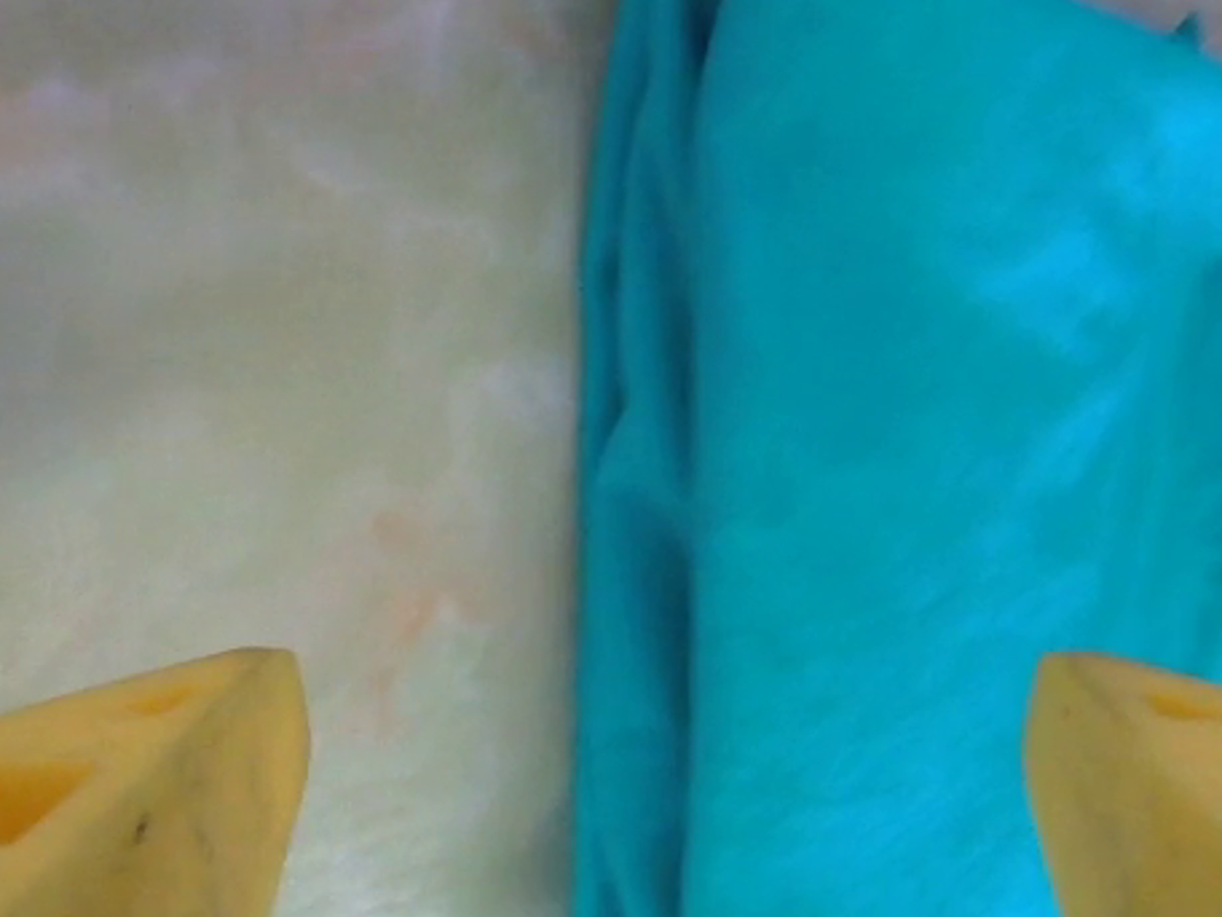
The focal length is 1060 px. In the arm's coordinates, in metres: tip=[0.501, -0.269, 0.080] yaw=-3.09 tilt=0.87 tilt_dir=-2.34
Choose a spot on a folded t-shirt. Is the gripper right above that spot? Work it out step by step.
Folded t-shirt: at (947, 524)
Where the gripper would land: (378, 540)
Gap right in the image ~ 0.075 m
Gap up in the image ~ 0.000 m
Image right, in the arm's axes = (cos(yaw), sin(yaw)) = (cos(-3.09), sin(-3.09)) = (-0.999, -0.052)
Image up, in the arm's axes = (-sin(yaw), cos(yaw)) = (0.052, -0.999)
Move = gap right * image right + gap up * image up = 0.075 * (-0.999, -0.052) + 0.000 * (0.052, -0.999) = (-0.075, -0.004) m
Target = tip + move = (0.501, -0.269) + (-0.075, -0.004) = (0.426, -0.273) m
Distance to move = sqrt((-0.075)**2 + (-0.004)**2) = 0.075 m
Lined up (within 0.02 m)? 0.075 >= 0.02, so no
